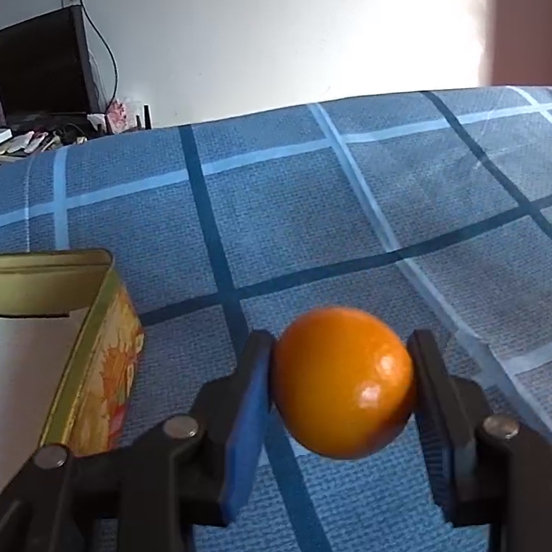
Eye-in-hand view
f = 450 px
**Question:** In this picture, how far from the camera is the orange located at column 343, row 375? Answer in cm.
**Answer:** 9.3

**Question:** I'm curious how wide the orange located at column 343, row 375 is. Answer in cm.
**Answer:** 3.3

